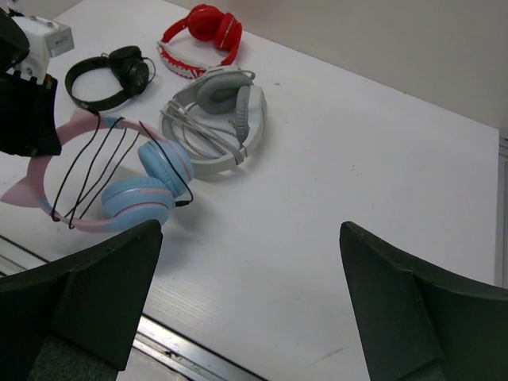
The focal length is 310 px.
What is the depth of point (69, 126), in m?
0.43
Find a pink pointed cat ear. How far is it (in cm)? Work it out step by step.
Pixel: (20, 194)
Edges: (7, 203), (32, 192)
Size in pixels = sqrt((32 - 7)^2 + (203 - 192)^2) = 27 px
Physical size: about 3.3 cm
Distance from the camera = focal length * physical size / size in pixels = 310 * 3.3 / 27 = 37.9 cm
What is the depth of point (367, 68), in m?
0.76
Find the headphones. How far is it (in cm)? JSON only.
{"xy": [207, 23], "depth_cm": 71.2}
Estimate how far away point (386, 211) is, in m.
0.58
